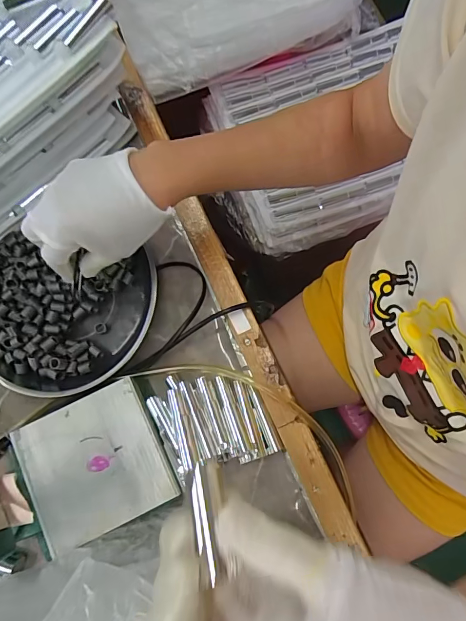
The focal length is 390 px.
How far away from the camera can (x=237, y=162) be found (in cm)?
37.6

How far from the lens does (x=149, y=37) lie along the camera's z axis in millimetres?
680

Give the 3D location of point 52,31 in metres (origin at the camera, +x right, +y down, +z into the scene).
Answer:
(-0.153, -0.246, 0.410)

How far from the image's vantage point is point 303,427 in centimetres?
36.5

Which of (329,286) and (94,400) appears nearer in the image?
(94,400)

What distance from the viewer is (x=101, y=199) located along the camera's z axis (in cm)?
34.3

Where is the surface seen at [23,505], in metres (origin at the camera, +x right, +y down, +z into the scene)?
(-0.097, 0.097, 0.198)

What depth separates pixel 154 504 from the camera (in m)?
0.348

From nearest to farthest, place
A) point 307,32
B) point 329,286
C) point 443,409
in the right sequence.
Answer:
1. point 443,409
2. point 329,286
3. point 307,32

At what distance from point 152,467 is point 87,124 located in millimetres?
372

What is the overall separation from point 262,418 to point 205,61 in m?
0.561

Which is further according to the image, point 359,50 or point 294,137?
point 359,50

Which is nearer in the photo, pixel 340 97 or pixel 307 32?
pixel 340 97

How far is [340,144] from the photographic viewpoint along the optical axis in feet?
1.274

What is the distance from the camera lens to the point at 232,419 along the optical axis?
370 millimetres

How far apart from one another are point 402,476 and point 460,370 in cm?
28.1

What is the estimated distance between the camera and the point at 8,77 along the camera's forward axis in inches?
16.58

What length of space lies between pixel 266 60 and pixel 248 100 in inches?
2.80

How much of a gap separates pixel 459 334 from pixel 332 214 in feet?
1.335

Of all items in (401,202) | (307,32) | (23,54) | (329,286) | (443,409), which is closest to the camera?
(401,202)

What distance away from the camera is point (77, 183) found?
0.349 meters

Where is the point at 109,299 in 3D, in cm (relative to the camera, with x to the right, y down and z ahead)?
(-12.6, -0.5, 46.1)

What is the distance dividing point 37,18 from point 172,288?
267 millimetres
